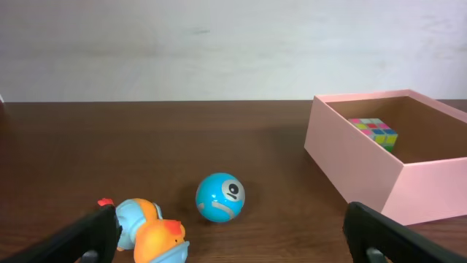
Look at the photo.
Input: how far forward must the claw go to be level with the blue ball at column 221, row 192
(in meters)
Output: approximately 0.134 meters
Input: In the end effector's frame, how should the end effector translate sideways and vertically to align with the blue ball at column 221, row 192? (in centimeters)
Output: left by 1.3 centimeters; down by 10.2 centimeters
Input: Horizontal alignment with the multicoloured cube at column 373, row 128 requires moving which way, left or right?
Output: right
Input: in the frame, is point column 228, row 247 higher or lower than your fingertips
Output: lower
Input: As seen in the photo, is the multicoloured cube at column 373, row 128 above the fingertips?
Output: yes
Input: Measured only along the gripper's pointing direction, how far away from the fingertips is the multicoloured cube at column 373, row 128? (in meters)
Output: approximately 0.275 meters
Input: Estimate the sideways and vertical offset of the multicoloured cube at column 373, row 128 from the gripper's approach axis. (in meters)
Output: right by 0.227 meters; down by 0.090 meters
